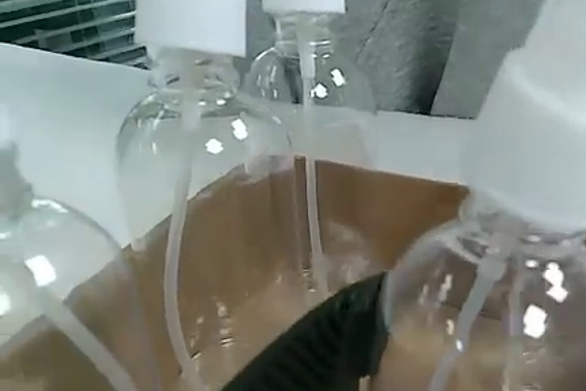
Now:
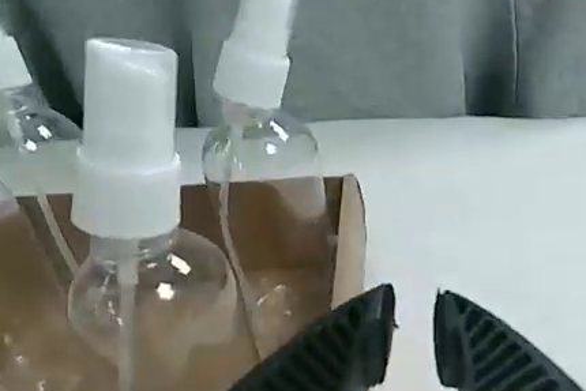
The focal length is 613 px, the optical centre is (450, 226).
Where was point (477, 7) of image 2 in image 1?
out of view
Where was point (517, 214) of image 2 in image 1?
out of view
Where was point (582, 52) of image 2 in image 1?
out of view
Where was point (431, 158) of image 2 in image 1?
out of view
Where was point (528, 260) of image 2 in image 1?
out of view
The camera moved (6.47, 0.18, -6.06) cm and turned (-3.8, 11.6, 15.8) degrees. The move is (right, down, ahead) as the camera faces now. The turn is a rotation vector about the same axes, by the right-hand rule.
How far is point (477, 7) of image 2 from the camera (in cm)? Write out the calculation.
Match in image 1: out of view, so can't triangulate
Depth ≈ 39.0 cm
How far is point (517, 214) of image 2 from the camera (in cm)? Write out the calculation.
Match in image 1: out of view, so can't triangulate
Depth ≈ 33.1 cm
